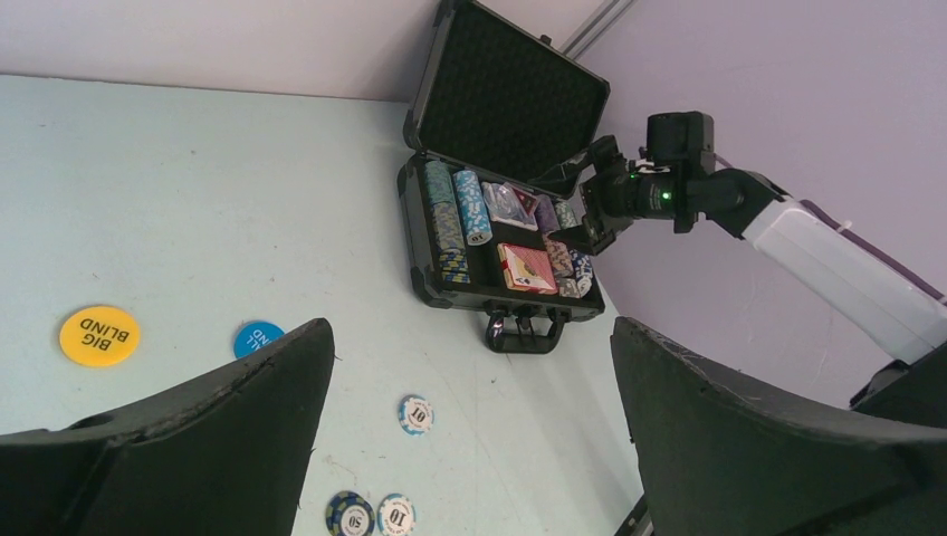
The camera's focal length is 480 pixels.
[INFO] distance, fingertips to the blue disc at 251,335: 37.1 centimetres
